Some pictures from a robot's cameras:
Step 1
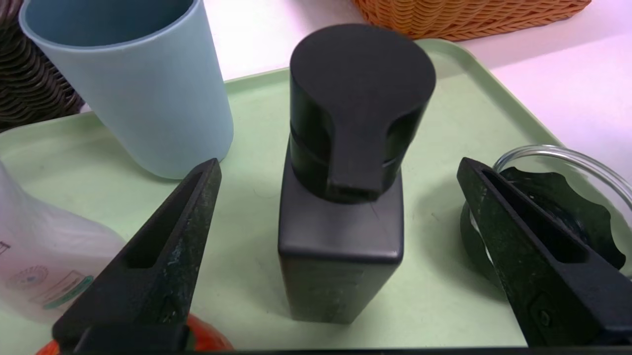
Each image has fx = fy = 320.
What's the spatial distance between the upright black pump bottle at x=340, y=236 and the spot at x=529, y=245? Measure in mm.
49 millimetres.
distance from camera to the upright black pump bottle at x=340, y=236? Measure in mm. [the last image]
87 millimetres.
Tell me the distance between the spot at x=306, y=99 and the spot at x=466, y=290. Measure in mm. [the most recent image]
161 millimetres.
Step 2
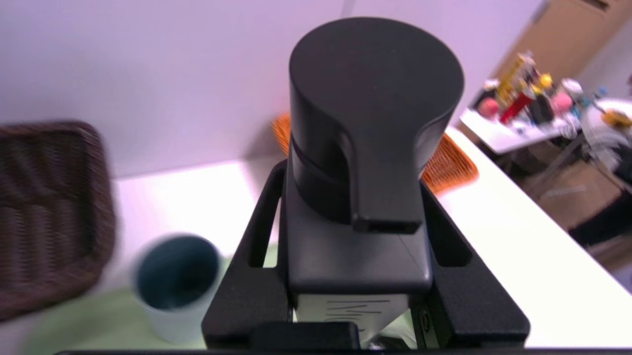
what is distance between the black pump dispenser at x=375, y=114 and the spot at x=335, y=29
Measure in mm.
25 millimetres.
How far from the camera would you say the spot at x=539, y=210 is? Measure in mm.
599 millimetres.
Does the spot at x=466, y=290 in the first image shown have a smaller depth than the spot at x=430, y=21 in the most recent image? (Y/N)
Y.
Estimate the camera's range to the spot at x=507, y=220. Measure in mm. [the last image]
561 millimetres.
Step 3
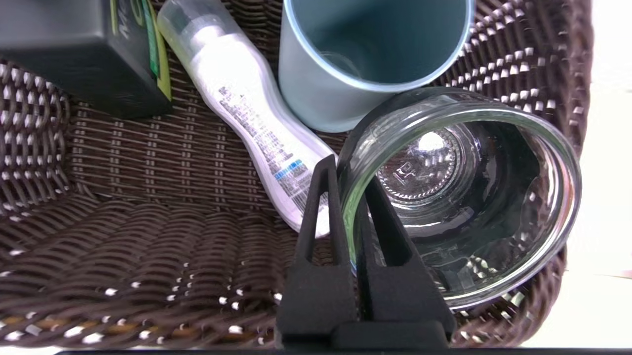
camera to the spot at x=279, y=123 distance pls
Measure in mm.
171 millimetres.
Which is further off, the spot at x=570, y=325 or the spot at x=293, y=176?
The spot at x=570, y=325.
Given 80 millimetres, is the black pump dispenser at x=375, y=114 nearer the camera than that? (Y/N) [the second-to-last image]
Y.
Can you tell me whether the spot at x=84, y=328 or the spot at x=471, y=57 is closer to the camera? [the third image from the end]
The spot at x=84, y=328.
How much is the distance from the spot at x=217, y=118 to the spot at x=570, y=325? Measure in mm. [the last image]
328 millimetres.
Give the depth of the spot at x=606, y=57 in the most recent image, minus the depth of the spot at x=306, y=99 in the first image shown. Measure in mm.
216 millimetres.
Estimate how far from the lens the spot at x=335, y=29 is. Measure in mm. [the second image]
69 millimetres.
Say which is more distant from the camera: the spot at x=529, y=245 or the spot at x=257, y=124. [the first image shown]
The spot at x=257, y=124.
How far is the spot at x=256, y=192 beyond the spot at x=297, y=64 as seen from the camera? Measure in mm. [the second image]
414 millimetres.
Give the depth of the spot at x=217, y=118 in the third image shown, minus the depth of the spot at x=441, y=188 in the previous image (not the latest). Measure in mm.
-251 millimetres.
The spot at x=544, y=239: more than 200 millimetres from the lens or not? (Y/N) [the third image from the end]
N.
